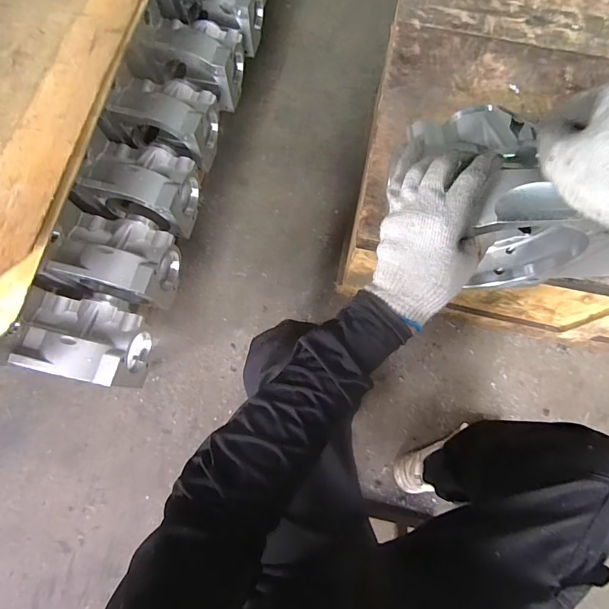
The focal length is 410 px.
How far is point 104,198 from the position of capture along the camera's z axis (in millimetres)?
785

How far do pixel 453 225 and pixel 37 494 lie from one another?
1.055 m

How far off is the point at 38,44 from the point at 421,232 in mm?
629

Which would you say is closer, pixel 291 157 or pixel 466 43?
pixel 466 43

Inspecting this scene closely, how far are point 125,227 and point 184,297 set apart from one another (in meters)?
0.308

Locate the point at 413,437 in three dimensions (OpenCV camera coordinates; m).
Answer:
(0.250, 0.306, 0.931)

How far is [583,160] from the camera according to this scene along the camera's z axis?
0.250 m

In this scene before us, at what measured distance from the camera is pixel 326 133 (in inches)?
45.15

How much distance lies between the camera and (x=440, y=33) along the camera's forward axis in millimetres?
612

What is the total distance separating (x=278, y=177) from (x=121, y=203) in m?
0.430

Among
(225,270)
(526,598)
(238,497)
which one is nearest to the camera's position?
(238,497)

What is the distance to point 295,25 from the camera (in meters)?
1.216

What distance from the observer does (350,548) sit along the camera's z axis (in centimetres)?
51.1

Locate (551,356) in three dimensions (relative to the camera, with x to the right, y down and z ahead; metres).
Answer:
(0.606, 0.128, 0.988)

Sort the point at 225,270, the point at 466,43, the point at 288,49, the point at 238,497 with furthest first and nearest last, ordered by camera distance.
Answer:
the point at 288,49 > the point at 225,270 > the point at 466,43 > the point at 238,497

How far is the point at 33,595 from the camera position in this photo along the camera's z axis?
82.9cm

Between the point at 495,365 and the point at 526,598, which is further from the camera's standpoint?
the point at 495,365

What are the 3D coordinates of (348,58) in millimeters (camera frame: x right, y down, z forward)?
(130, -729, 1202)

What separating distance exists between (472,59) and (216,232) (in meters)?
0.698

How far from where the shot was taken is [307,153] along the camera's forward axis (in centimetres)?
112.6

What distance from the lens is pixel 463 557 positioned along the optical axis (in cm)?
53.7

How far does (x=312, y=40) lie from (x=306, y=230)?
2.003 feet

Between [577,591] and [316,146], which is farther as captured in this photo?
[316,146]
